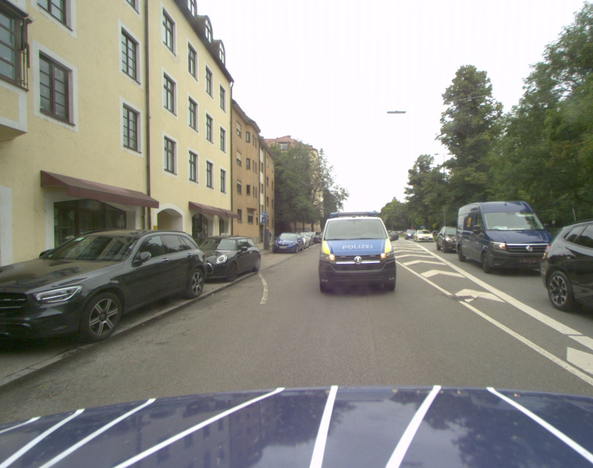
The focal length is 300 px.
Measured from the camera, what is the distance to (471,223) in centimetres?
1126

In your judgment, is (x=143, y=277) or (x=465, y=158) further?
(x=465, y=158)

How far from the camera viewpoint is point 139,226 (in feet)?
48.7

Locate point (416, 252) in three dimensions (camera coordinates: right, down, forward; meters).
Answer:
(8.23, 1.25, 19.68)

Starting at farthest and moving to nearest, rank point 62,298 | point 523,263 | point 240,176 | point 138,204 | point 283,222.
point 283,222, point 240,176, point 138,204, point 523,263, point 62,298

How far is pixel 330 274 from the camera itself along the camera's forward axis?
22.9 ft

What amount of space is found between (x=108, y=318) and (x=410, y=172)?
200ft

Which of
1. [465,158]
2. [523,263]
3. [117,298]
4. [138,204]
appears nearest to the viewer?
[117,298]

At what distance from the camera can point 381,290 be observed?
7987 mm

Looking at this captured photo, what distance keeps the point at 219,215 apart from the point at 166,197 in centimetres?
541

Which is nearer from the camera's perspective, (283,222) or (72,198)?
(72,198)

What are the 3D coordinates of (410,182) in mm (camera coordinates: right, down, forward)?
(22667, -10063, 56831)

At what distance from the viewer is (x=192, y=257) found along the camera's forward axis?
25.3ft

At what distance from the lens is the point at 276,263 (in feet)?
53.6

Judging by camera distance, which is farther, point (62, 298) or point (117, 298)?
point (117, 298)

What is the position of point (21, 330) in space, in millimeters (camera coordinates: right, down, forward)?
(-3247, 1157, 4139)

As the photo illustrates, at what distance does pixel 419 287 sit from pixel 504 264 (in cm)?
295

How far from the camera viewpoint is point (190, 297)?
742 centimetres

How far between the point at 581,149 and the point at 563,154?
2799 mm

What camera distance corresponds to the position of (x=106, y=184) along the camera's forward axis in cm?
1297

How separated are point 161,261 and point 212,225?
57.0 feet

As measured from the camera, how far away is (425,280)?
922 cm

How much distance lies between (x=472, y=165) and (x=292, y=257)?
25.8 meters
